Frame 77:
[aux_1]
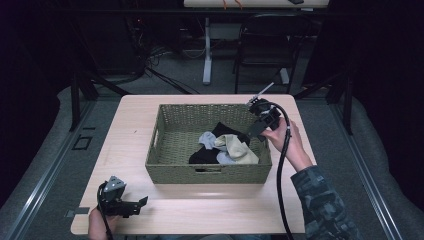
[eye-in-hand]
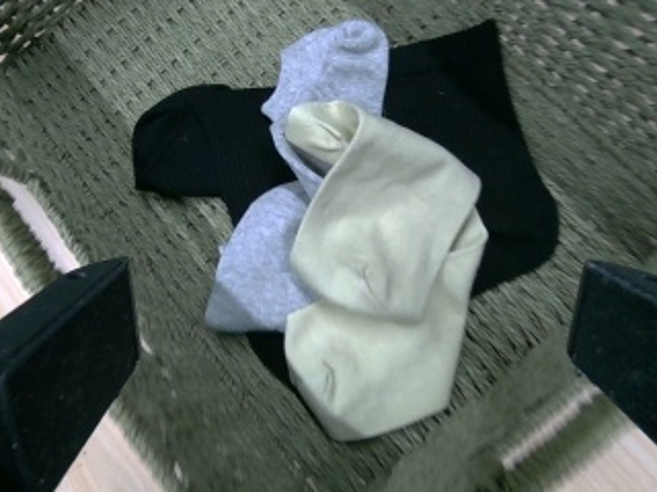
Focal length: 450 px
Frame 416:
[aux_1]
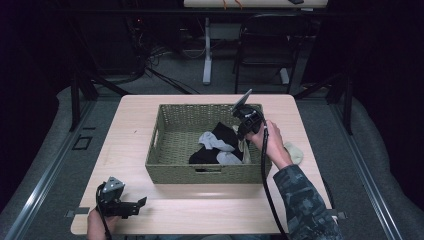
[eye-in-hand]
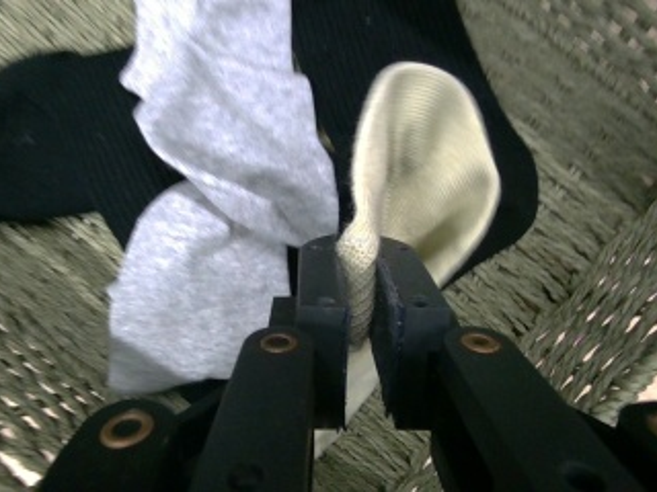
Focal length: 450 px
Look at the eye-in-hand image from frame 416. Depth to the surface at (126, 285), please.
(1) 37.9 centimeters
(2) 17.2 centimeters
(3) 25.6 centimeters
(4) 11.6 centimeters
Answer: (2)
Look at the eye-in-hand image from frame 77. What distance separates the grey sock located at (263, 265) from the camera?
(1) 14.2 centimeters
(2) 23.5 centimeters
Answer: (2)
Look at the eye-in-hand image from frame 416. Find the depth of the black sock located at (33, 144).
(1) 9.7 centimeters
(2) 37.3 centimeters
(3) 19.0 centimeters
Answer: (3)
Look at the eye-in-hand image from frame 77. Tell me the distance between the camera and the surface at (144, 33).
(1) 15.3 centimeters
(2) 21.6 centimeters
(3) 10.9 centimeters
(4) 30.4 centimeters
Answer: (4)
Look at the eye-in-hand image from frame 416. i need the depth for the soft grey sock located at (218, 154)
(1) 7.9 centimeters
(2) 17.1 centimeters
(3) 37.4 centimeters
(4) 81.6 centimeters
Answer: (2)
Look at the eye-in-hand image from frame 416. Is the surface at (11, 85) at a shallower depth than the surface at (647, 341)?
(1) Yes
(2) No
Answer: (2)
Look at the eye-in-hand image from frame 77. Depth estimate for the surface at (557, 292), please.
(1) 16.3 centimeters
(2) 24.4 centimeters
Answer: (2)
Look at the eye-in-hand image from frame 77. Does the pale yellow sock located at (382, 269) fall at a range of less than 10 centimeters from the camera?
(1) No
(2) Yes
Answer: (1)
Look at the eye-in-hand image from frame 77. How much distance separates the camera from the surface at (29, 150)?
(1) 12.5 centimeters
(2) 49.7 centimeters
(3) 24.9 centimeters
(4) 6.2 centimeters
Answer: (3)
